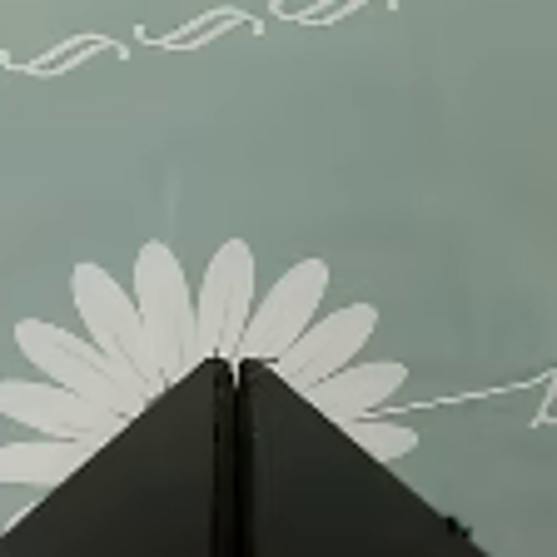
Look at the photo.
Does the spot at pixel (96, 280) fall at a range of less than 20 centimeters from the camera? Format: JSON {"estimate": false}
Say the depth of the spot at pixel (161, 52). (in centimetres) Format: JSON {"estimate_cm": 30.5}
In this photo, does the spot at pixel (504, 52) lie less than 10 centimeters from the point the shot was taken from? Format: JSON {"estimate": false}
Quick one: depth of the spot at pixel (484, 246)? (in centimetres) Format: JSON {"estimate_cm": 33.1}
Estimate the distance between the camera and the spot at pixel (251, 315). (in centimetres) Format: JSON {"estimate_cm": 33.2}
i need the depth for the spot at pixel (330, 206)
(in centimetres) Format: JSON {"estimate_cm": 32.3}
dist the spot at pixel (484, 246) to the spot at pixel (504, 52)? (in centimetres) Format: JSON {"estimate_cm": 5.4}
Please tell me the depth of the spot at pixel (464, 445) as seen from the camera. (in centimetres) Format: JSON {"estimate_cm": 35.1}
